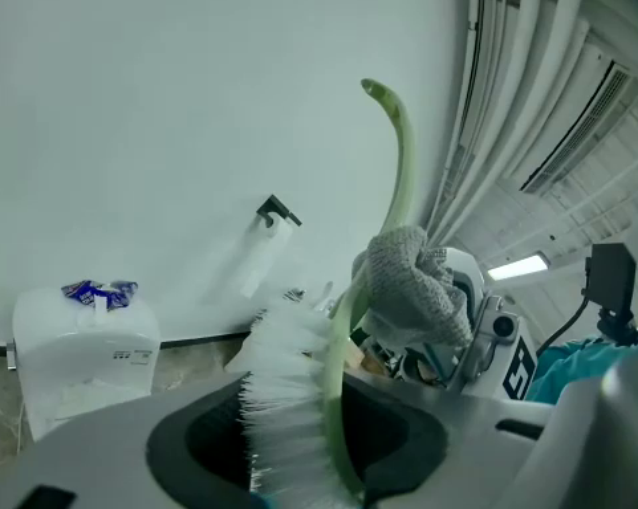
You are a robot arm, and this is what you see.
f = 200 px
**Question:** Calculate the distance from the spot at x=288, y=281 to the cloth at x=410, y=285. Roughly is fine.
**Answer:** 143 centimetres.

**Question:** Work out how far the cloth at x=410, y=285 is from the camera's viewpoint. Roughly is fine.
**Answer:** 7 centimetres.

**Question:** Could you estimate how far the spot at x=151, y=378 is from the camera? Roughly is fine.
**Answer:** 43 centimetres.

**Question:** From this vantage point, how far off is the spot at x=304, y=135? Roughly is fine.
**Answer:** 69 centimetres.

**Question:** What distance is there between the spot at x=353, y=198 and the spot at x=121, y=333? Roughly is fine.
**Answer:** 127 centimetres.

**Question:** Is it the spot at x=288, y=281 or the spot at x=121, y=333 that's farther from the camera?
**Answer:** The spot at x=288, y=281.

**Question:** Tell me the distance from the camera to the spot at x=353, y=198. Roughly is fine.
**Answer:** 125 centimetres.

